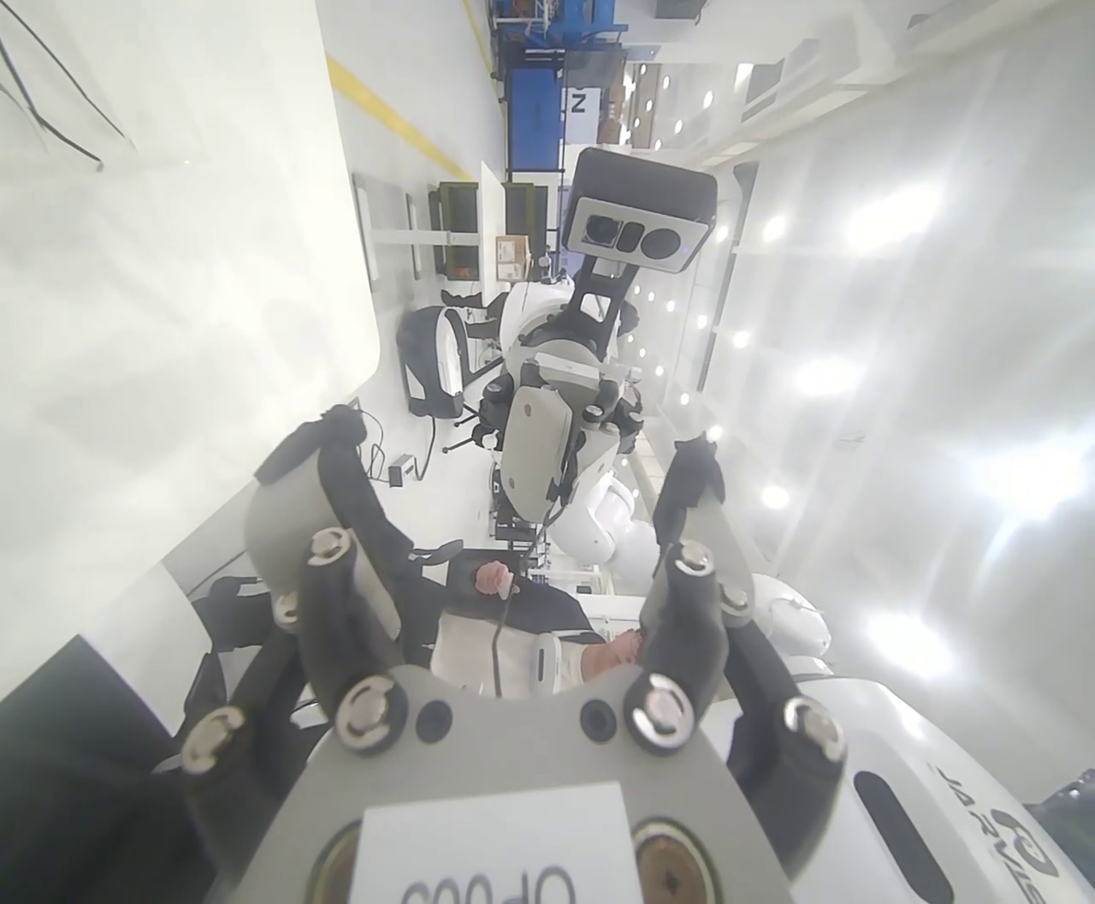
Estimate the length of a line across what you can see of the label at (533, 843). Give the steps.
Real size ≈ 3.3 cm
Opposite edges: (359, 843), (630, 843)
Apparent size = 630 − 359 = 271 px
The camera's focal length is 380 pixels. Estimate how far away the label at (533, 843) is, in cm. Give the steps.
Depth = focal length × real size ÷ apparent size = 380 × 3.3 ÷ 271 = 4.6 cm
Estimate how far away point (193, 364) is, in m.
0.282
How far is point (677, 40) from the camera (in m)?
4.387
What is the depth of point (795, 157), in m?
4.700
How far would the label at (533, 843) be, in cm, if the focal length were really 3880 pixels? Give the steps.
Depth = focal length × real size ÷ apparent size = 3880 × 3.3 ÷ 271 = 47.2 cm
